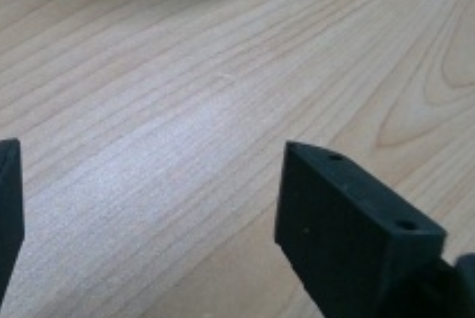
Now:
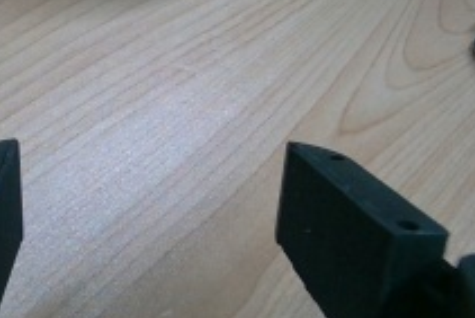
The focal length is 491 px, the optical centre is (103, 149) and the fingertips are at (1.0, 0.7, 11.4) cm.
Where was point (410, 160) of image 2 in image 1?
[448, 176]
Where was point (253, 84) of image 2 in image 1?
[291, 94]
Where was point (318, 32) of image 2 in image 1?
[356, 46]
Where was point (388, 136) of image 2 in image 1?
[426, 151]
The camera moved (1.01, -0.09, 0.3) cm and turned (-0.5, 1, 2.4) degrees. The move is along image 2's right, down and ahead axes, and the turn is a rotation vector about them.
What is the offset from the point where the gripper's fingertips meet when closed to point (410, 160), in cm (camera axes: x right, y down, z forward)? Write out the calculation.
Same point in image 1: (448, 176)
Lens distortion: small
Corrected for the turn = (448, 176) rotated by (0.5, -1, -2.4) degrees = (436, 157)
Shift in x = 436 - 410 = 26 px
Pixels from centre = 436 - 103 = 333 px
Depth = (focal length × move right - pixels from centre × move ahead) / shift = (491 × 1.01 - 333 × 0.3) / 26 = (495.91 - 99.9) / 26 = 396.01 / 26 = 15.2 cm
Right of the camera = (x - centre x) × depth / focal length = (410 - 103) × 15.2 / 491 = 9.5 cm
Down from the camera = (y - centre y) × depth / focal length = (160 - 149) × 15.2 / 491 = 0.3 cm
Offset = (right, down, depth) - fingertips = (9.5, 0.3, 15.2) - (1.0, 0.7, 11.4) = (8.5, -0.4, 3.8) cm
Between the fingers? no
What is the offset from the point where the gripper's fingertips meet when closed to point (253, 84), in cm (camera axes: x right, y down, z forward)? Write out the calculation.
Same point in image 1: (291, 94)
Lens distortion: small
Corrected for the turn = (291, 94) rotated by (0.5, -1, -2.4) degrees = (279, 82)
Shift in x = 279 - 253 = 26 px
Pixels from centre = 279 - 103 = 176 px
Depth = (focal length × move right - pixels from centre × move ahead) / shift = (491 × 1.01 - 176 × 0.3) / 26 = (495.91 - 52.8) / 26 = 443.11 / 26 = 17.0 cm
Right of the camera = (x - centre x) × depth / focal length = (253 - 103) × 17.0 / 491 = 5.2 cm
Down from the camera = (y - centre y) × depth / focal length = (84 - 149) × 17.0 / 491 = -2.3 cm
Offset = (right, down, depth) - fingertips = (5.2, -2.3, 17.0) - (1.0, 0.7, 11.4) = (4.2, -3.0, 5.6) cm
Between the fingers? no
